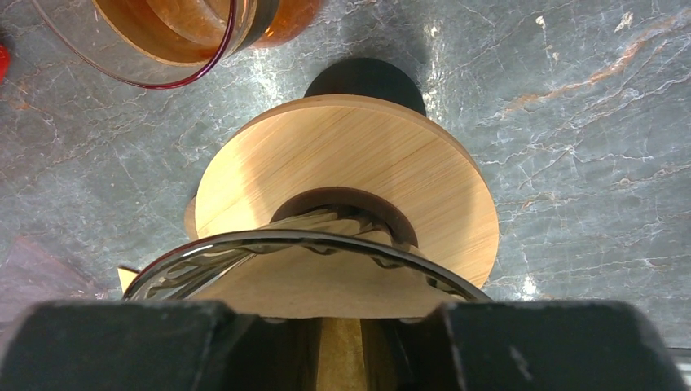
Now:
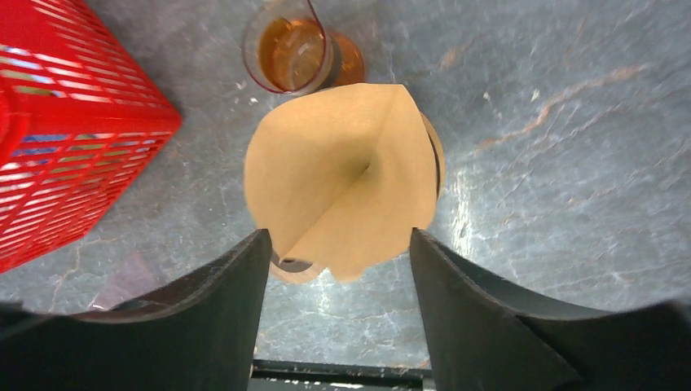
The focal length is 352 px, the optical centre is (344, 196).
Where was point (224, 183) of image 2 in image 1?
[121, 151]
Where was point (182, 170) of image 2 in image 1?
[46, 131]
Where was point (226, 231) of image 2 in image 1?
[145, 211]
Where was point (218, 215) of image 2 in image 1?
[126, 192]
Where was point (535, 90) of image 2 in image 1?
[628, 12]
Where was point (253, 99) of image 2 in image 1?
hidden
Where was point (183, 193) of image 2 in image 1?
[62, 163]
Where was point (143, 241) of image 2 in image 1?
[29, 221]
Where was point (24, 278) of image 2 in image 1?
out of view
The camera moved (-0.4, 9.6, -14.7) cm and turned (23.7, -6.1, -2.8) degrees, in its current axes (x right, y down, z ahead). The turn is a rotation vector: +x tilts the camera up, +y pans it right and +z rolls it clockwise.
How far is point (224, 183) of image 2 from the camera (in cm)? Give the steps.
In image 1: (121, 151)
Lens distortion: small
Without the rotation = (121, 151) rotated by (-23.7, 6.1, 2.8) degrees = (164, 288)
Shift in y = 288 - 183 = 105 px
Pixels from centre = 288 - 196 = 92 px
Depth = (focal length * move down - pixels from centre * move ahead) / shift = (352 * 9.6 - 92 * (-14.7)) / 105 = (3379.2 - (-1352.4)) / 105 = 4731.6 / 105 = 45.1 cm
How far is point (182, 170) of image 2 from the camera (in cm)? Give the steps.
In image 1: (46, 131)
Lens distortion: small
Without the rotation = (46, 131) rotated by (-23.7, 6.1, 2.8) degrees = (104, 265)
Shift in y = 265 - 170 = 95 px
Pixels from centre = 265 - 196 = 69 px
Depth = (focal length * move down - pixels from centre * move ahead) / shift = (352 * 9.6 - 69 * (-14.7)) / 95 = (3379.2 - (-1014.3)) / 95 = 4393.5 / 95 = 46.2 cm
